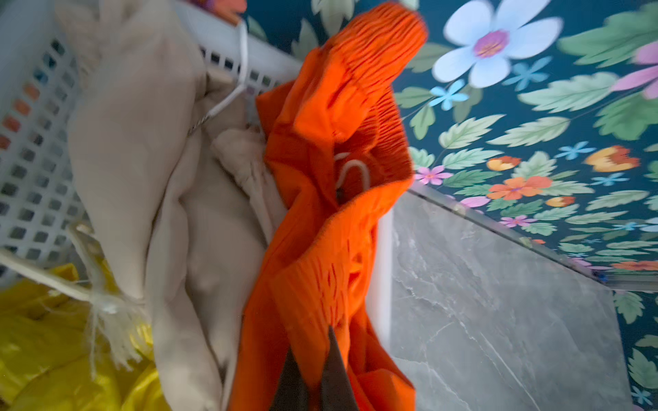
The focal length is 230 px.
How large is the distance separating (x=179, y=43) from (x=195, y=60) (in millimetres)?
16

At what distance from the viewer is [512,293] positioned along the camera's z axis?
0.428 m

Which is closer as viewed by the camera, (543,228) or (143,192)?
(143,192)

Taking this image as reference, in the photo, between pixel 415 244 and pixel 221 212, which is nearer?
pixel 221 212

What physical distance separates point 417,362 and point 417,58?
0.346 meters

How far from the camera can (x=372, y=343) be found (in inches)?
6.50

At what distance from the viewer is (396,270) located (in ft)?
1.077

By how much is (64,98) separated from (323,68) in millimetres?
174

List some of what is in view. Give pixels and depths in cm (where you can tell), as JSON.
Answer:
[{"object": "bright orange cloth shorts", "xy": [320, 249]}, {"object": "bright yellow cloth shorts", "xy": [43, 338]}, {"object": "white drawstring", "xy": [228, 101], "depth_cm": 17.3}]

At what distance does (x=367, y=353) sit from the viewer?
161mm

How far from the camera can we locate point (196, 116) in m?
0.163

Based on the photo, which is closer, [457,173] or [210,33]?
[210,33]

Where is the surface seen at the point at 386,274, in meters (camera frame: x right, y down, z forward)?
(0.058, 0.052, 0.190)

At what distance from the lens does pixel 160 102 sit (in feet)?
0.429

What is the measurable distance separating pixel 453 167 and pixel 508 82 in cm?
14.5

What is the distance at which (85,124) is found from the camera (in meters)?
0.112

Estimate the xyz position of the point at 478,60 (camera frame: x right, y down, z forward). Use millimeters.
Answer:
(154, -130, 215)

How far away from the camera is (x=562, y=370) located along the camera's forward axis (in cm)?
44.3
